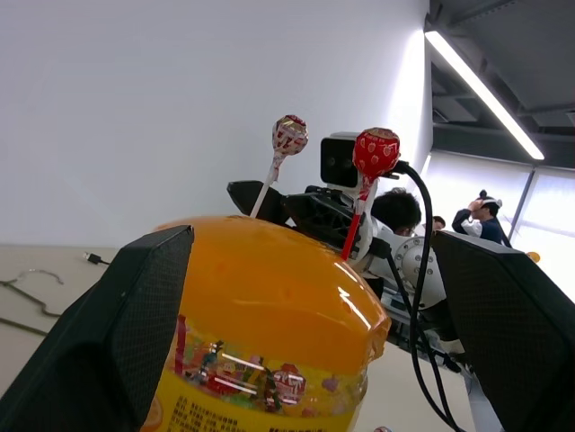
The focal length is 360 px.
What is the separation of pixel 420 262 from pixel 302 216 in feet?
0.565

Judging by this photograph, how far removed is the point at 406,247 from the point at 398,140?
19.8 cm

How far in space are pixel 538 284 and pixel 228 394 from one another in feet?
0.388

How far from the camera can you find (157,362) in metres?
0.076

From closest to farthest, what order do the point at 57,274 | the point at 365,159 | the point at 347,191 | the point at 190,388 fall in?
the point at 190,388 < the point at 365,159 < the point at 347,191 < the point at 57,274

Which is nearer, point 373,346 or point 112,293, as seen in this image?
point 112,293

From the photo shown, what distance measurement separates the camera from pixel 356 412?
166mm

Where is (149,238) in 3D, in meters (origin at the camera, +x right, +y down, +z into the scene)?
(-0.033, 0.005, 0.083)

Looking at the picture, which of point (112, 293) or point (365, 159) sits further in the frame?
point (365, 159)

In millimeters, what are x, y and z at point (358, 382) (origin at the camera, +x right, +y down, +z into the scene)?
(31, 73, 156)

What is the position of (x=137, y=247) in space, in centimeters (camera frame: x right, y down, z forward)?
(-3.2, 0.6, 7.5)

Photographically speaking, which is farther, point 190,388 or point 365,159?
point 365,159

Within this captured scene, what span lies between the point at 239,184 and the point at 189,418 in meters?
0.170

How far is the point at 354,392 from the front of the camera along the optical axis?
0.511 feet

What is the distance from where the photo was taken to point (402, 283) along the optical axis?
1.219ft

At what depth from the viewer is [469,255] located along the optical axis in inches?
3.28

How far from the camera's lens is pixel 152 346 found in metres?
0.073

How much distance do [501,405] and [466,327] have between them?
0.057ft

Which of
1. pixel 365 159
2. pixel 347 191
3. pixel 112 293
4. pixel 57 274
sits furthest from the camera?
pixel 57 274

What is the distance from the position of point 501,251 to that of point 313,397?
0.335 feet

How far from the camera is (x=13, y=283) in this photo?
47.2cm

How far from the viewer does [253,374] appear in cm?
14.1

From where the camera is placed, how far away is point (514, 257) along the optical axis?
0.074 metres
